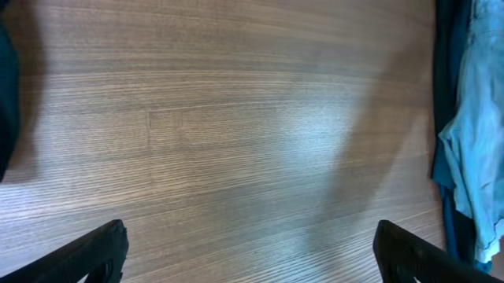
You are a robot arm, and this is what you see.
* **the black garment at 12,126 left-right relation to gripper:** left
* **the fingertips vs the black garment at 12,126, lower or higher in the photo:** lower
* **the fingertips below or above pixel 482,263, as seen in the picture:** above
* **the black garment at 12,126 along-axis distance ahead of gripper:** 13.1 centimetres
